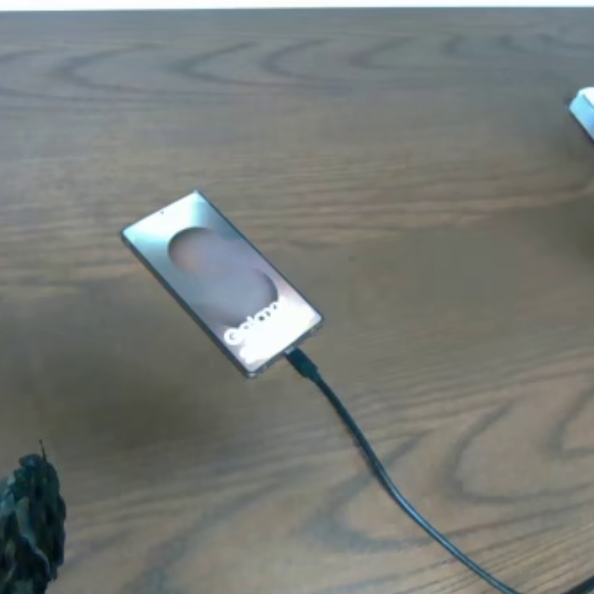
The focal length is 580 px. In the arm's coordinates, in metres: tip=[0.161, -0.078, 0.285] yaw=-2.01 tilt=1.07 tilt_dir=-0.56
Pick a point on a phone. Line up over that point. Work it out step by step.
Phone: at (244, 303)
Where the gripper would land: below the picture
Offset right in the picture ≈ -0.021 m
Offset up in the picture ≈ 0.226 m
Picture right, in the arm's axes = (cos(yaw), sin(yaw)) = (cos(-2.01), sin(-2.01)) = (-0.425, -0.905)
Picture up, in the arm's axes = (-sin(yaw), cos(yaw)) = (0.905, -0.425)
Move = offset right · picture right + offset up · picture up = -0.021 · (-0.425, -0.905) + 0.226 · (0.905, -0.425) = (0.213, -0.077) m
New position = tip + move = (0.161, -0.078) + (0.213, -0.077) = (0.374, -0.155) m
Length of the move = √(0.213² + (-0.077)²) = 0.226 m
Lined up before moving (within 0.02 m)? 0.226 ≥ 0.02, so no
